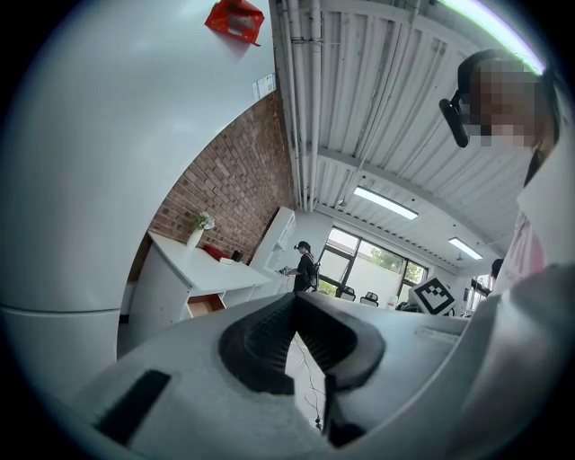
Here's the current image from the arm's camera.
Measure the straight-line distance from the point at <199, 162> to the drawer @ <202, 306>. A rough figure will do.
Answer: 39 in.
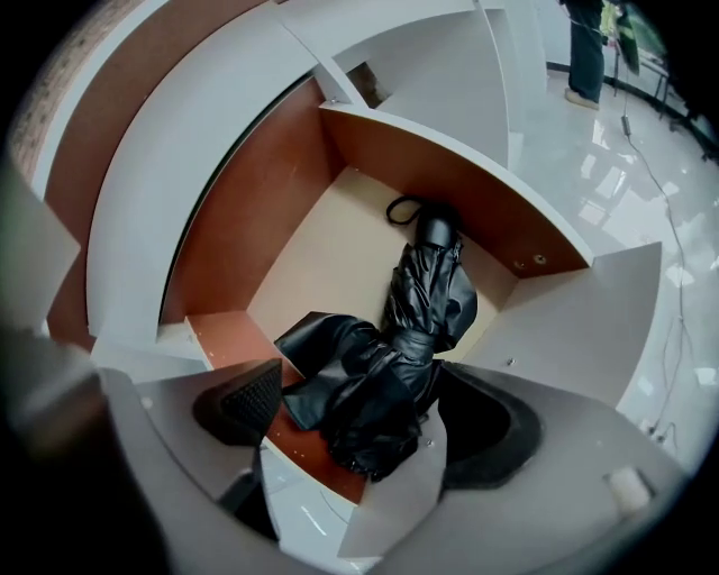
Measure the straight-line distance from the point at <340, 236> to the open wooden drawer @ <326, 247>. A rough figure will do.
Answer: 1 in.
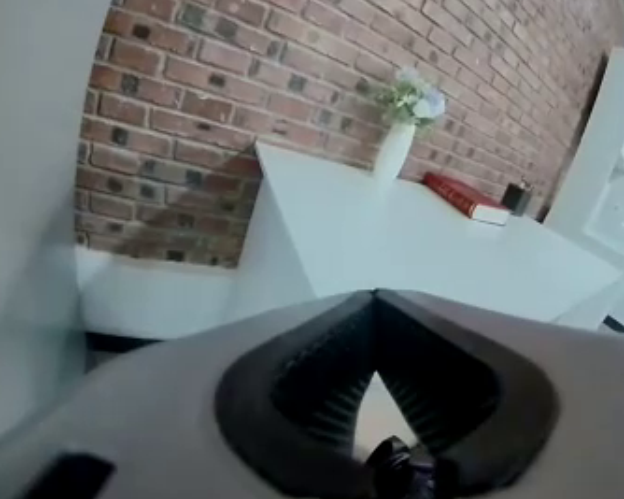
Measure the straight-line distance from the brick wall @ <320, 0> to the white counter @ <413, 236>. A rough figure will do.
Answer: 23 in.
